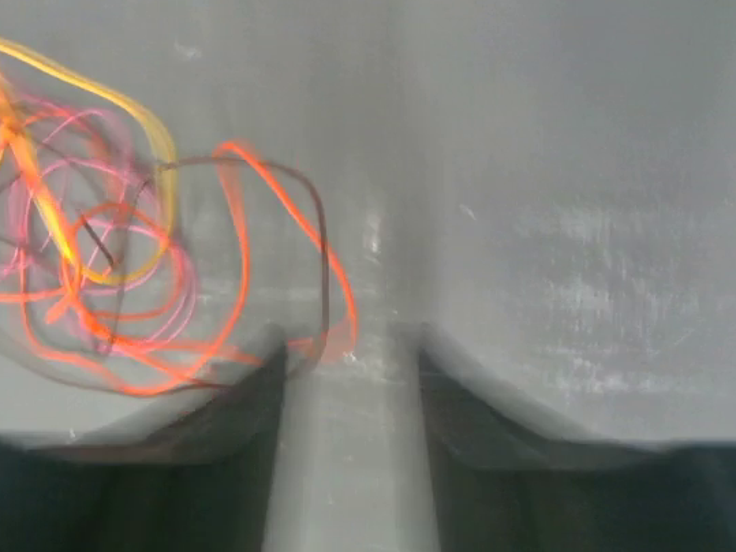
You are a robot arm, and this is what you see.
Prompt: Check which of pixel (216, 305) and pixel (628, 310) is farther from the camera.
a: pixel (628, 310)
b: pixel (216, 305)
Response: b

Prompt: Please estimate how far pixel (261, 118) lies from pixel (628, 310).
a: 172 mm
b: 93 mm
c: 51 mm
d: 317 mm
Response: a

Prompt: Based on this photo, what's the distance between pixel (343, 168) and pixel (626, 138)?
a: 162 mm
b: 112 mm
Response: b

